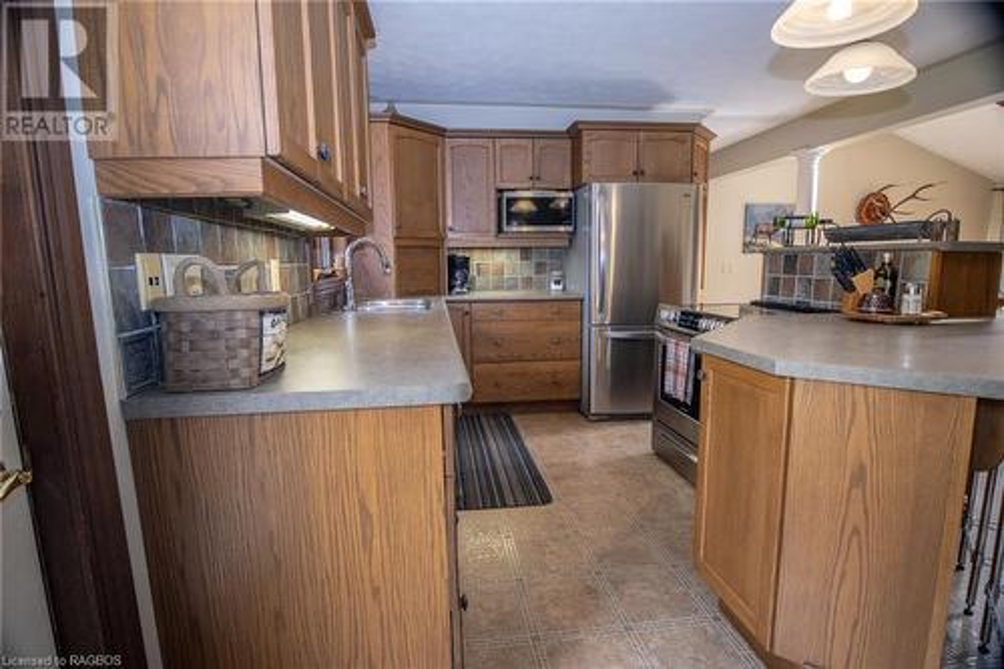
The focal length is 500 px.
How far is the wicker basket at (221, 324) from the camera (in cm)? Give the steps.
Opposite edges: (151, 306), (289, 306)
Real span ≈ 25.5 cm
Span in pixels = 289 - 151 = 138 px
Distance from the camera = focal length * real span / span in pixels = 500 * 25.5 / 138 = 92.4 cm
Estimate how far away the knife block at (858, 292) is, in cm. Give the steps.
Opposite edges: (871, 268), (845, 313)
Real span ≈ 19.9 cm
Span in pixels = sqrt((871 - 845)^2 + (313 - 268)^2) = 52 px
Distance from the camera = focal length * real span / span in pixels = 500 * 19.9 / 52 = 191.3 cm
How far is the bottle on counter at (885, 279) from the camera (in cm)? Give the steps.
Opposite edges: (891, 252), (891, 307)
Real span ≈ 21.5 cm
Span in pixels = 307 - 252 = 55 px
Distance from the camera = focal length * real span / span in pixels = 500 * 21.5 / 55 = 195.5 cm
